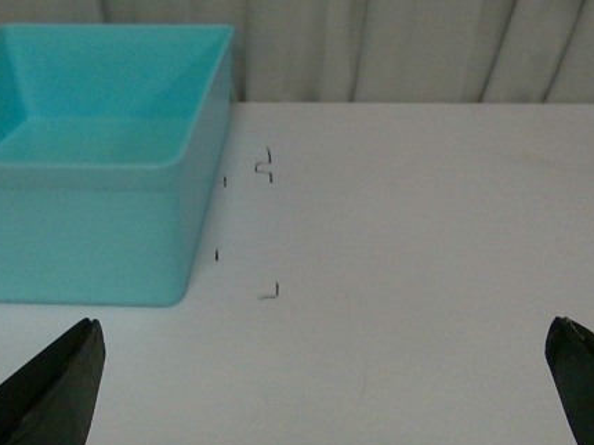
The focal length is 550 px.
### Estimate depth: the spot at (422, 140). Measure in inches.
23.2 in

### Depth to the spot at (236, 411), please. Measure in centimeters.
30.0 cm

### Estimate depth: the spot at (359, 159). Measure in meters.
0.559 m

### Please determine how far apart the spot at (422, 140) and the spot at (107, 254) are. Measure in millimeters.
375 mm

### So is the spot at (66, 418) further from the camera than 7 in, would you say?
no

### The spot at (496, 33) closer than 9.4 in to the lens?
no

